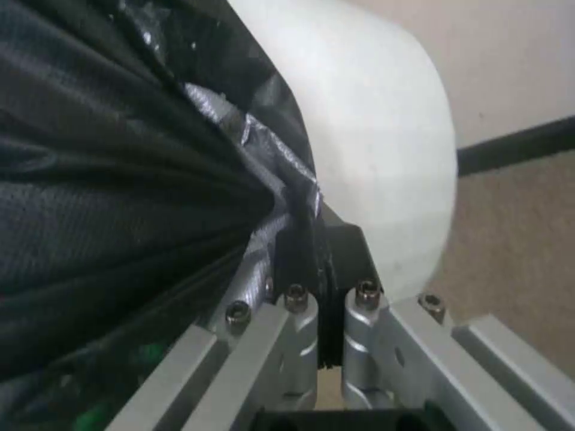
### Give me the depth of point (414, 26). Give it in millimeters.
388

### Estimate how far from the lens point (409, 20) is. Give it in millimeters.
382

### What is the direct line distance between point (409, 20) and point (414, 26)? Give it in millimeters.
11

